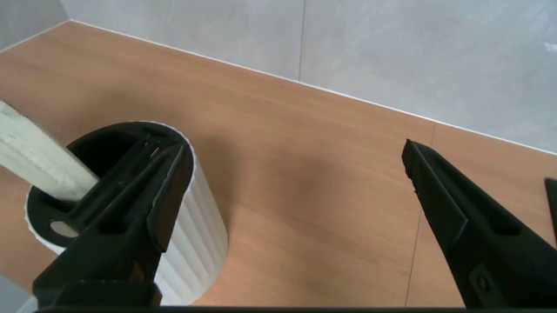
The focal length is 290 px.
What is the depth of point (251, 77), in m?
0.69
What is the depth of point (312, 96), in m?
0.65
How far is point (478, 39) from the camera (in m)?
0.47
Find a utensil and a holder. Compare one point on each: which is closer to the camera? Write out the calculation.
Utensil: pixel (35, 156), depth: about 21.6 cm
Holder: pixel (195, 234), depth: about 30.7 cm
Depths: 21.6 < 30.7
Closer: utensil
